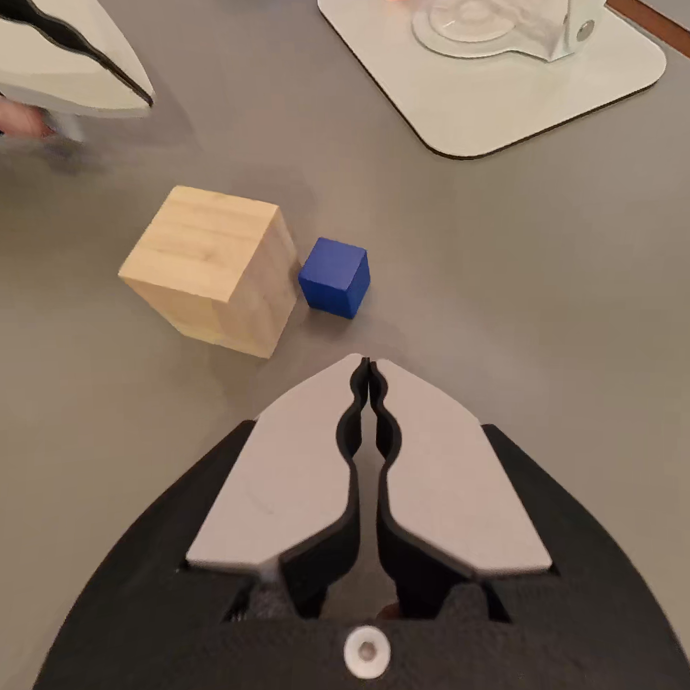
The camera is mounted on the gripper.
the spot at pixel (x=158, y=15) depth (from camera): 36 cm.
the spot at pixel (x=416, y=113) z-depth: 26 cm.
the spot at pixel (x=417, y=16) vs the spot at pixel (x=634, y=79) farther: The spot at pixel (x=417, y=16).
the spot at pixel (x=37, y=24) observed depth: 19 cm.
the spot at pixel (x=327, y=263) depth value: 19 cm.
the spot at pixel (x=158, y=15) distance from the spot at pixel (x=417, y=16): 22 cm.
3D dist the spot at pixel (x=327, y=263) to the spot at pixel (x=469, y=240): 8 cm.
direct distance the spot at pixel (x=37, y=24)–the spot at pixel (x=634, y=79): 32 cm.
